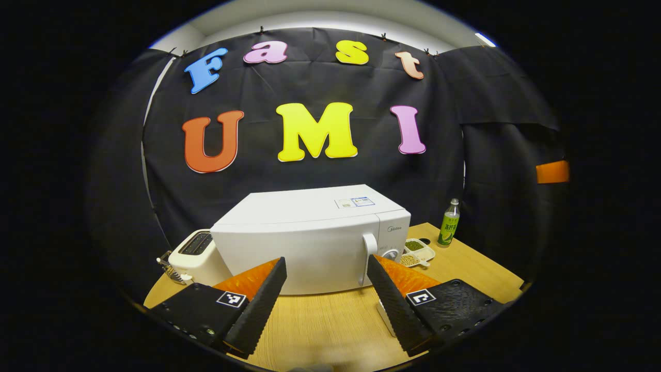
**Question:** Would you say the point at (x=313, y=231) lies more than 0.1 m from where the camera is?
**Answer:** yes

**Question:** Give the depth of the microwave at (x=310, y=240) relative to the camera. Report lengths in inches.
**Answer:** around 10.8 in

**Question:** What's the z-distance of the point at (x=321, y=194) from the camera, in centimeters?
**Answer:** around 47.2 cm

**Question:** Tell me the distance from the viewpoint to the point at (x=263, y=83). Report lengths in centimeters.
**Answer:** around 56.0 cm

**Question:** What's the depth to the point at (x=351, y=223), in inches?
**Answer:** around 11.1 in

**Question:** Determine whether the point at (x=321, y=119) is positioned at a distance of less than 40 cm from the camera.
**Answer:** no

